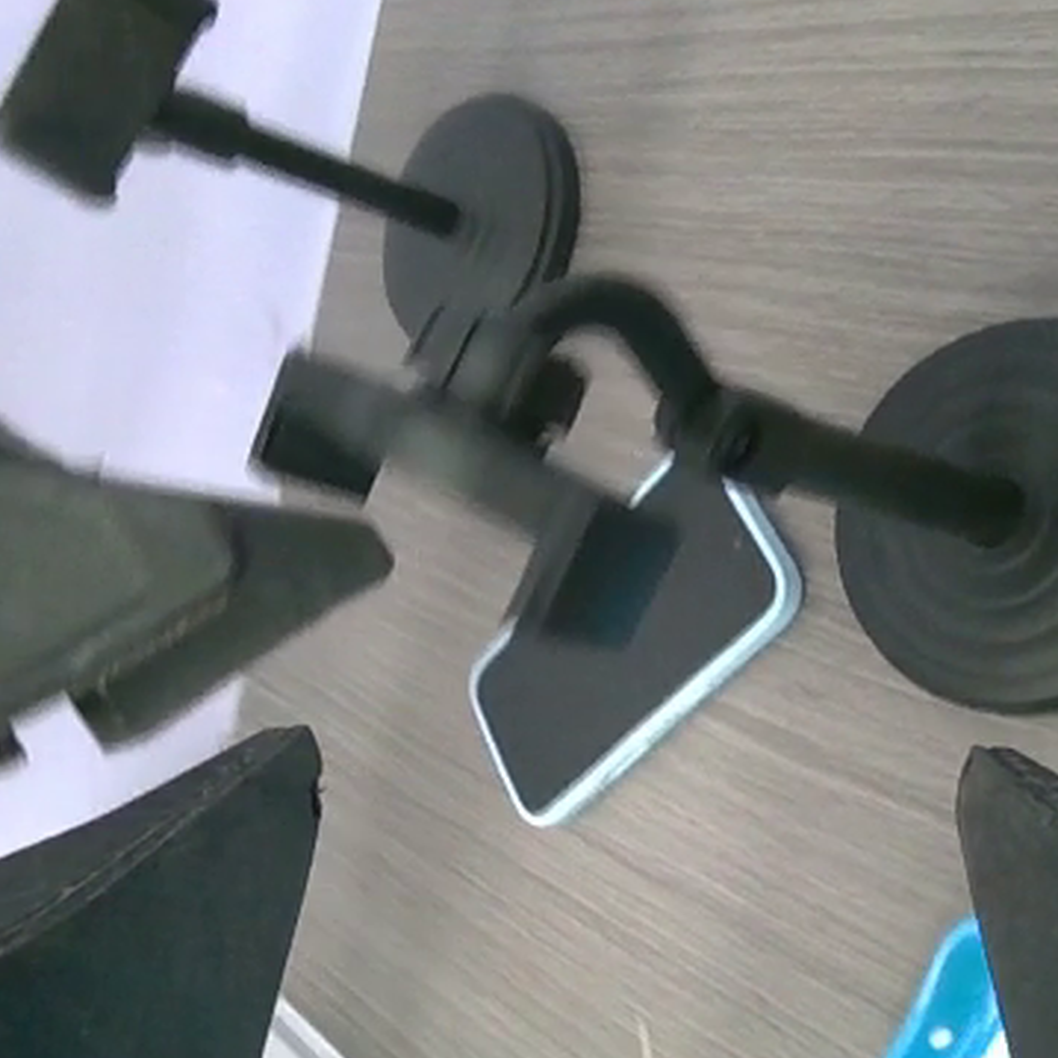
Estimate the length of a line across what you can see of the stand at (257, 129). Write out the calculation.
Actual size ≈ 19.2 cm
Endpoints: (37, 38), (567, 259)
Size in the image = sqrt((567 - 37)^2 + (259 - 38)^2) = 574 px
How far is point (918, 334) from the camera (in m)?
0.36
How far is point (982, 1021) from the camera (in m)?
0.32
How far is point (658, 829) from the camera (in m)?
0.42
